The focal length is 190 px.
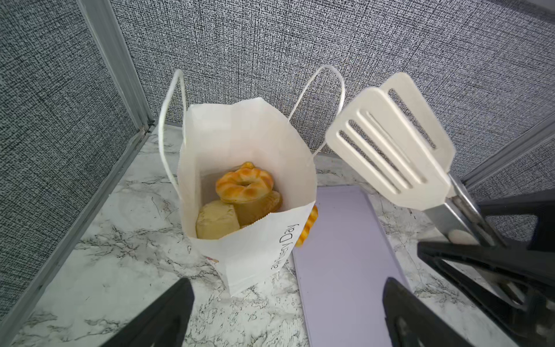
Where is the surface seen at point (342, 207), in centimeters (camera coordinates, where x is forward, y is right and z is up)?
(55.7, 16.1, -8.0)

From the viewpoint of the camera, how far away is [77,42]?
15.78 inches

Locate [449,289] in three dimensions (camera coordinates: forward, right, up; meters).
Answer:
(0.489, 0.413, -0.263)

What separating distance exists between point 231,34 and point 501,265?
562 millimetres

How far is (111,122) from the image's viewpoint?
0.52 meters

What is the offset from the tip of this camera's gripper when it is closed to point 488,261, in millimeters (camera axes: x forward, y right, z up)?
(27, 128, 2)

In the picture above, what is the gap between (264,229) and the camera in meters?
0.21

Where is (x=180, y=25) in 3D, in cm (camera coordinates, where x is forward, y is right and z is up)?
(44.5, -24.3, 32.7)

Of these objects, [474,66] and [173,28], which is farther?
[474,66]

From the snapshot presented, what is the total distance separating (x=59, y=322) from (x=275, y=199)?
401mm

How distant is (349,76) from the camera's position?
0.52 meters

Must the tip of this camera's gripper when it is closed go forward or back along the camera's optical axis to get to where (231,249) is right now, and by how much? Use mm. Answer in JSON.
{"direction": "forward", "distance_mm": 112}

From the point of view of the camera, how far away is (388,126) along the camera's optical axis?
11.8cm

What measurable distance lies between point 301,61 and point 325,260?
0.47m

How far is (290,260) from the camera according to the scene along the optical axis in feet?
1.47

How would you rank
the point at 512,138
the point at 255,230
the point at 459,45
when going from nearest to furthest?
the point at 255,230 < the point at 459,45 < the point at 512,138

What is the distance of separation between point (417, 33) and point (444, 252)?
1.633 ft

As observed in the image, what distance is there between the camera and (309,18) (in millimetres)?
430

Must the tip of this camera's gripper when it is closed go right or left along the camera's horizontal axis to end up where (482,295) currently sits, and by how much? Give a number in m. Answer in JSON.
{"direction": "right", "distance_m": 0.139}

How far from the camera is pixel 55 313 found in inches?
12.75

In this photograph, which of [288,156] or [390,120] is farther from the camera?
[288,156]

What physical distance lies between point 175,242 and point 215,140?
0.24 metres

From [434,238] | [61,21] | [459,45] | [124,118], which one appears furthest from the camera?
[124,118]

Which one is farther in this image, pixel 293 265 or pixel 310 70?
pixel 310 70

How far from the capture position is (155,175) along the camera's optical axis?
19.59 inches

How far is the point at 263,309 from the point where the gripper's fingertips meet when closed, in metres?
0.35

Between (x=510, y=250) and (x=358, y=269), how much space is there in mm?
384
